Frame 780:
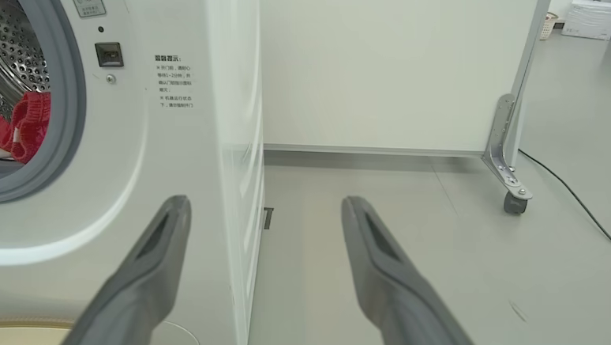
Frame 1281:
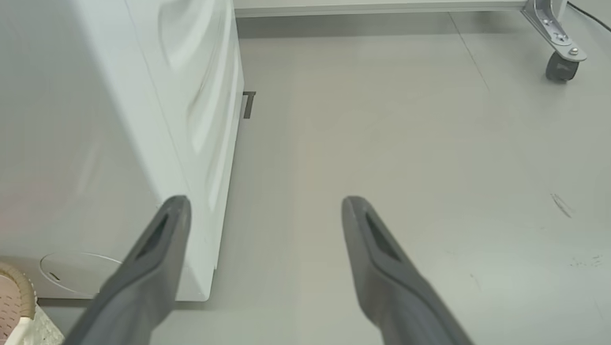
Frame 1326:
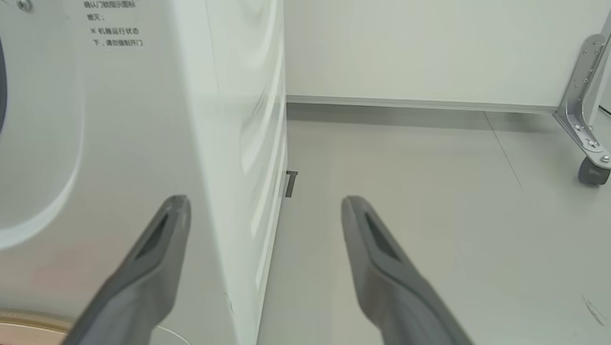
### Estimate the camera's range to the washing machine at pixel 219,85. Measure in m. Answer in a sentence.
The distance from the camera to the washing machine at pixel 219,85 is 0.284 metres.

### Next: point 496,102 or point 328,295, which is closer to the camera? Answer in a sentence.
Between point 496,102 and point 328,295, the lens is nearest to point 328,295.

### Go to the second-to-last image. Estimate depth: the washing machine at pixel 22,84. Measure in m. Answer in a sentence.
The washing machine at pixel 22,84 lies at roughly 0.211 metres from the camera.

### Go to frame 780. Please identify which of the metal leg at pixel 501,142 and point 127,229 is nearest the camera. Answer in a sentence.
From the camera's viewpoint, the closer of the metal leg at pixel 501,142 and point 127,229 is point 127,229.

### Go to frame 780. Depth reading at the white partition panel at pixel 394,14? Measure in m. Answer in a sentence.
The z-distance from the camera to the white partition panel at pixel 394,14 is 0.895 metres.

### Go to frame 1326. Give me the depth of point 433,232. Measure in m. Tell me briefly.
From the lens, point 433,232 is about 0.686 metres away.

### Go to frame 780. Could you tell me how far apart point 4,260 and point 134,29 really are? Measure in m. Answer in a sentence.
Point 134,29 lies at a distance from point 4,260 of about 0.327 metres.

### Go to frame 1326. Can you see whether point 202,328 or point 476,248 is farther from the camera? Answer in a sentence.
From the camera's viewpoint, the farther of point 202,328 and point 476,248 is point 476,248.

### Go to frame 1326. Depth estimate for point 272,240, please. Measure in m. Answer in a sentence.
The estimated depth of point 272,240 from the camera is 0.615 metres.

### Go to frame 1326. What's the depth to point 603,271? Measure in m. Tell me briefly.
Point 603,271 sits 0.625 metres from the camera.

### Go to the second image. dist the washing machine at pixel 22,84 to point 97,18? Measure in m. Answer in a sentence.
Measured point to point, the washing machine at pixel 22,84 and point 97,18 are 0.067 metres apart.

